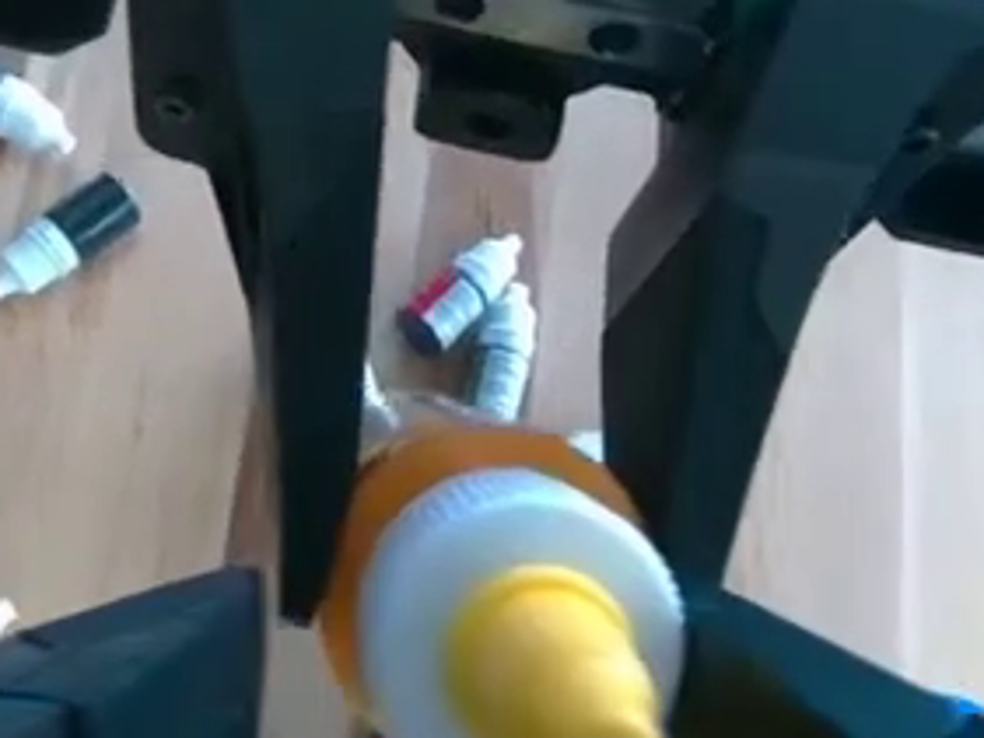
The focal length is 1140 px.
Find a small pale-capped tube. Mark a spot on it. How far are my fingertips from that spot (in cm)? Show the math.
Where the fingertips would meet: at (475, 612), depth ≈ 10.9 cm
Small pale-capped tube: at (470, 281), depth ≈ 34.8 cm
Ahead = object depth - fingertip depth = 34.8 - 10.9 = 23.9 cm
Right of the fingertips ≈ 2.2 cm
Down from the fingertips ≈ -6.1 cm
Distance = sqrt(ahead^2 + right^2 + down^2) = sqrt(23.9^2 + 2.2^2 + (-6.1)^2) = 24.8 cm
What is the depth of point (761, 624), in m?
0.091
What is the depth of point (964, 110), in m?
0.126
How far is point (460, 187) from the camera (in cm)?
37.5
